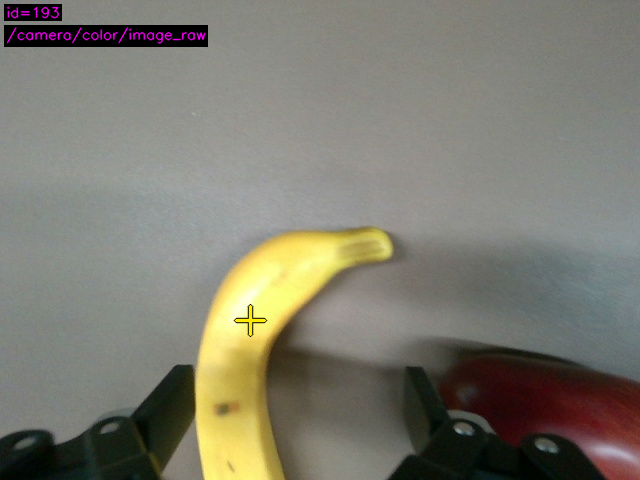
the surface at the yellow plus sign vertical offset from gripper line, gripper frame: 2.5 cm up
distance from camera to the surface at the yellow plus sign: 18.0 cm
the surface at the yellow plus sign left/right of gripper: left
